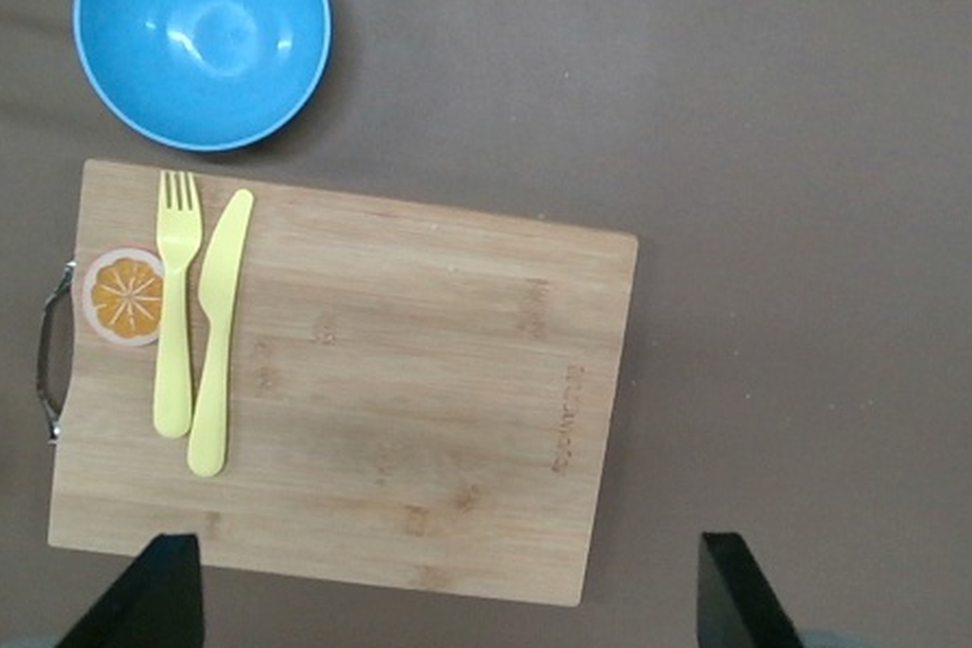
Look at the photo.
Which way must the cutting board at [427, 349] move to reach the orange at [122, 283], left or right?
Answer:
Left.
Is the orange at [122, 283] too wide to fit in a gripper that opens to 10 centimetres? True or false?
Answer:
False.
